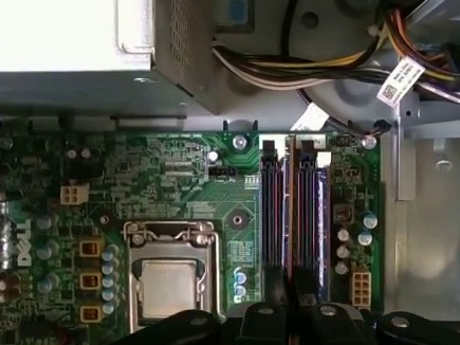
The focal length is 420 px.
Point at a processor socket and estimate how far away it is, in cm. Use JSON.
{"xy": [173, 255], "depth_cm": 23.1}
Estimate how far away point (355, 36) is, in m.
0.24
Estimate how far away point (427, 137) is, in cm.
20.8
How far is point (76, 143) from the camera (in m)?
0.23
